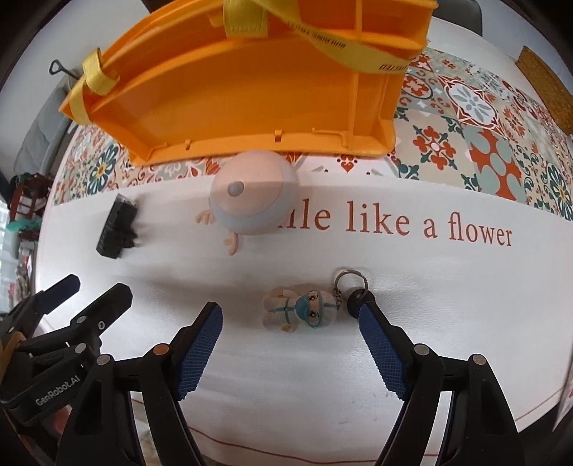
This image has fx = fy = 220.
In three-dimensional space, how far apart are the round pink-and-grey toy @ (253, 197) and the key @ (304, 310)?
It comes to 8.3 centimeters.
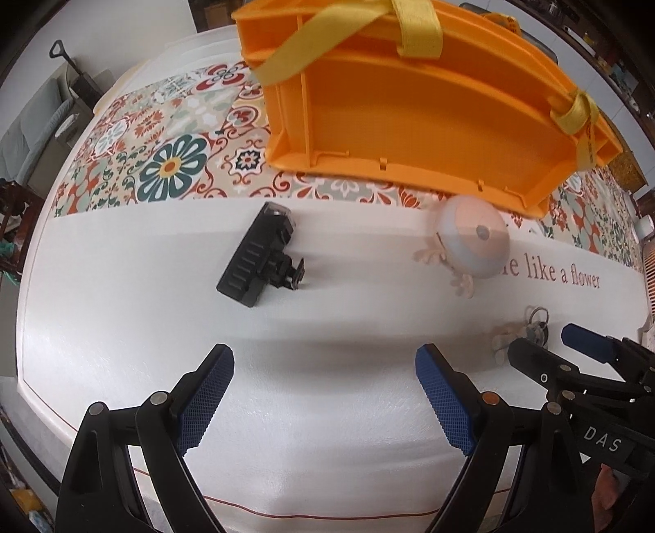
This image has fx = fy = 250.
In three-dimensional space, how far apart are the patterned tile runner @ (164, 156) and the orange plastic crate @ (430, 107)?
It comes to 26.7 centimeters.
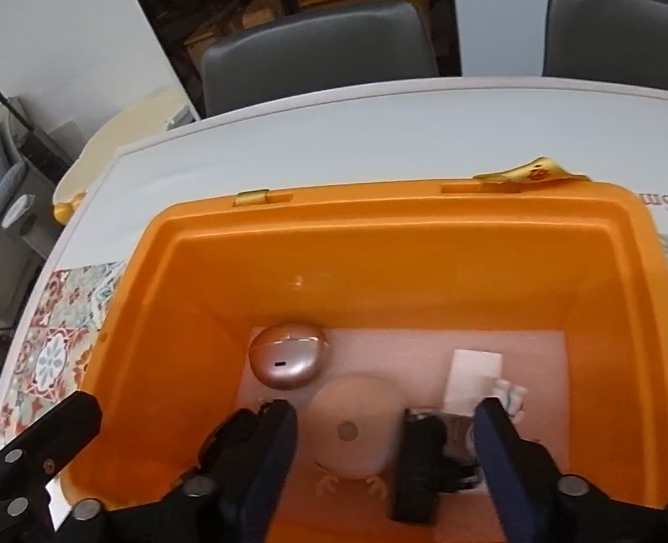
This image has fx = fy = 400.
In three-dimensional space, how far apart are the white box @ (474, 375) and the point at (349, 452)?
It comes to 9.4 centimeters.
